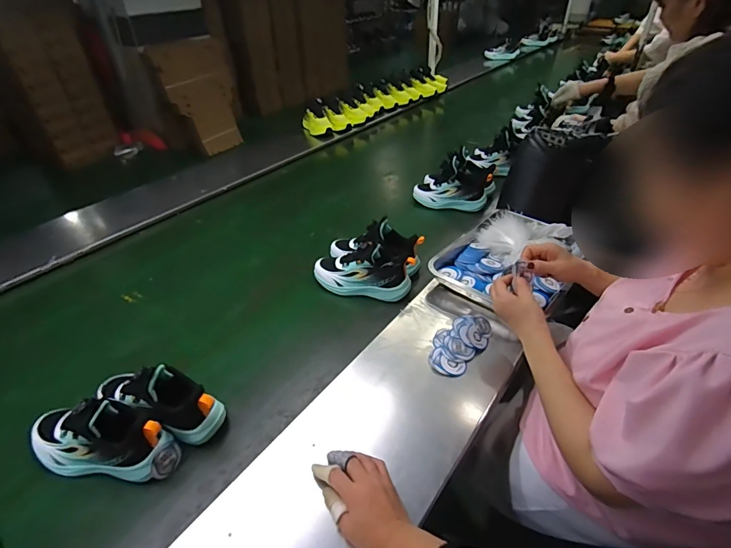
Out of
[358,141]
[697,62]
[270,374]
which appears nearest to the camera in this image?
[697,62]

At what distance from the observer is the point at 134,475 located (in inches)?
22.09

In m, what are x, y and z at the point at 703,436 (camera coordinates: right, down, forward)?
(0.314, 0.151, 0.374)

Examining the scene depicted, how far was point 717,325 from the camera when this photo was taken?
0.40 meters

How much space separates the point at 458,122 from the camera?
1.93 m

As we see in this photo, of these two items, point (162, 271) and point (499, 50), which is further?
point (499, 50)

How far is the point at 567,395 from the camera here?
57.3cm

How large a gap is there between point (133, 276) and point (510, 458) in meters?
0.87

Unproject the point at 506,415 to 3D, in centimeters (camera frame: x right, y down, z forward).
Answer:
(25.1, 25.2, 72.0)

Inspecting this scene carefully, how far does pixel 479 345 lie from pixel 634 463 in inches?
12.35

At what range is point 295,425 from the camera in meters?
0.62

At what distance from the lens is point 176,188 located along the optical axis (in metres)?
1.39

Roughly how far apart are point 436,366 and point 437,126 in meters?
1.50

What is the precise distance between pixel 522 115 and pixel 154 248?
4.563 feet

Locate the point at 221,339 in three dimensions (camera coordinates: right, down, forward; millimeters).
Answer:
(-279, 128, 783)

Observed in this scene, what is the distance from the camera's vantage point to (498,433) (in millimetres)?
703

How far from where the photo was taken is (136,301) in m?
0.88

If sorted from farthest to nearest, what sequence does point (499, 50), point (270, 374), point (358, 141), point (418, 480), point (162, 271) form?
1. point (499, 50)
2. point (358, 141)
3. point (162, 271)
4. point (270, 374)
5. point (418, 480)

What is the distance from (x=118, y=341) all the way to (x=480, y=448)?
0.70 meters

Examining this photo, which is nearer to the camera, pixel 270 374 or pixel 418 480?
pixel 418 480

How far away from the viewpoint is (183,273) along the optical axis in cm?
94.2

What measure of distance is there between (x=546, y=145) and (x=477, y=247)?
0.28 m

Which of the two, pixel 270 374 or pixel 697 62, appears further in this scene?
pixel 270 374
